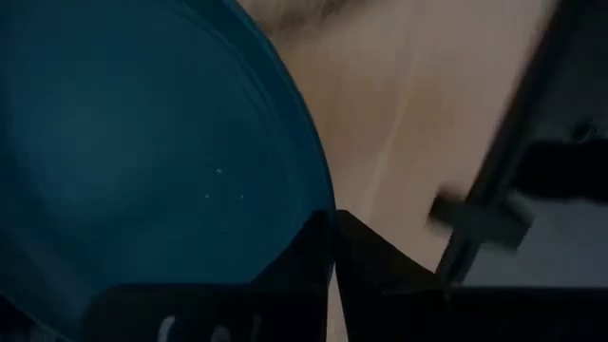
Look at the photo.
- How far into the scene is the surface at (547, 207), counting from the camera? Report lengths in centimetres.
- 20.0 cm
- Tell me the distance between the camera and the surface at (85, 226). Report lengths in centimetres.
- 15.4 cm
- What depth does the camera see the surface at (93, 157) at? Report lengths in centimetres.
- 14.3 cm
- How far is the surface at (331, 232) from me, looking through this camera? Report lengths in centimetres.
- 8.9 cm
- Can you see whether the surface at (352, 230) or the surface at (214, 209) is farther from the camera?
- The surface at (214, 209)
